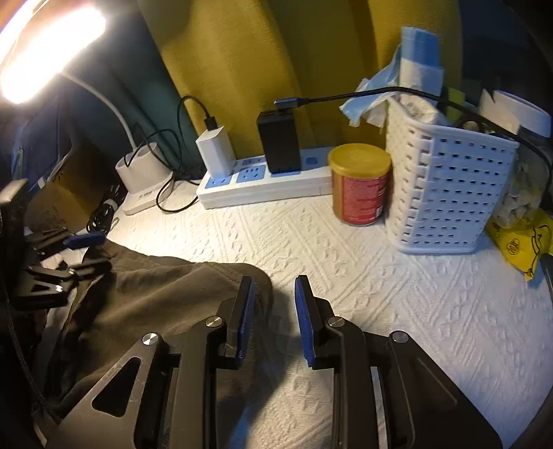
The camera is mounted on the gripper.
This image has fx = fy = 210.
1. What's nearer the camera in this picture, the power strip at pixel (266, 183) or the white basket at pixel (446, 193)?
The white basket.
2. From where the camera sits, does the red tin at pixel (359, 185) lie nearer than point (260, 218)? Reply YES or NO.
YES.
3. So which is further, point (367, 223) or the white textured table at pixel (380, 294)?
Point (367, 223).
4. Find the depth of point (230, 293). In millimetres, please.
Around 149 mm.
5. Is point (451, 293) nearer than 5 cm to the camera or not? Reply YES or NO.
NO.
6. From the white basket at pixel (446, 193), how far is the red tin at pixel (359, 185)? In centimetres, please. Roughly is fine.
Around 7 cm.
